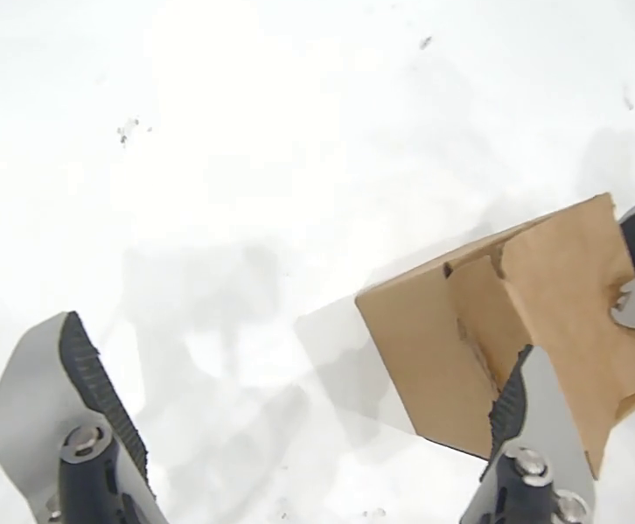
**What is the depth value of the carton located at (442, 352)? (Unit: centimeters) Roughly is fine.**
17 cm

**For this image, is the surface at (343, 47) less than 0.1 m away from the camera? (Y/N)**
N

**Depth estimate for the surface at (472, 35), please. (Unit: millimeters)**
277 mm

